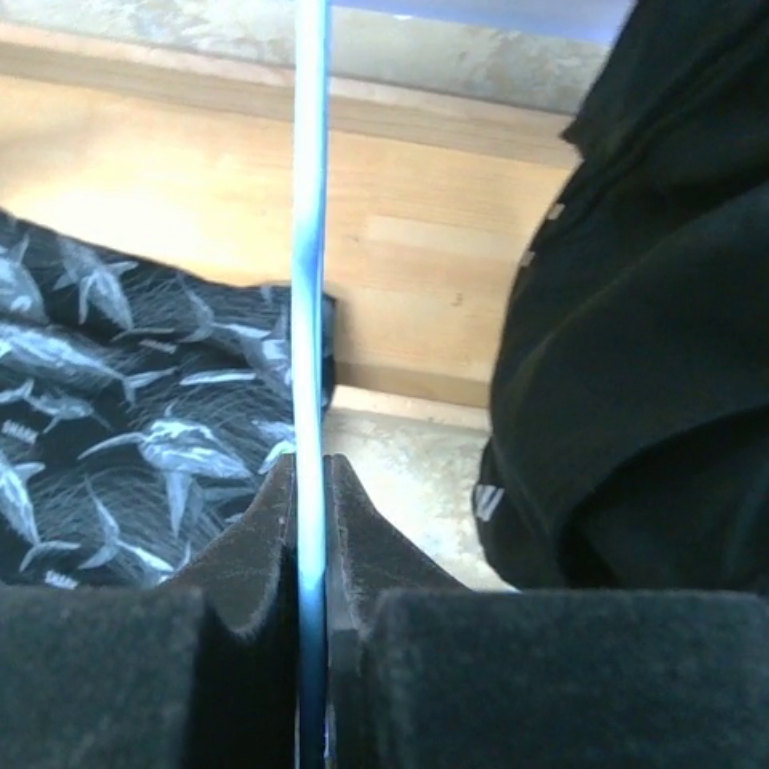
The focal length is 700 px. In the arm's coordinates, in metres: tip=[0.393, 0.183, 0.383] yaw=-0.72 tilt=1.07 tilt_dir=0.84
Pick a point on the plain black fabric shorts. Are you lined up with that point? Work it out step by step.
Plain black fabric shorts: at (750, 319)
Where the gripper would land if lowered vertically: (303, 502)
Error right in the picture ≈ 0.089 m
Error up in the picture ≈ 0.029 m
Picture right, in the arm's axes = (cos(yaw), sin(yaw)) = (cos(-0.72), sin(-0.72)) = (0.752, -0.659)
Picture up, in the arm's axes = (-sin(yaw), cos(yaw)) = (0.659, 0.752)
Move = error right × picture right + error up × picture up = 0.089 × (0.752, -0.659) + 0.029 × (0.659, 0.752) = (0.086, -0.037) m
New position = tip + move = (0.393, 0.183) + (0.086, -0.037) = (0.479, 0.146) m
Distance to move = √(0.086² + (-0.037)²) = 0.094 m
Lined up (within 0.02 m)? 0.094 ≥ 0.02, so no
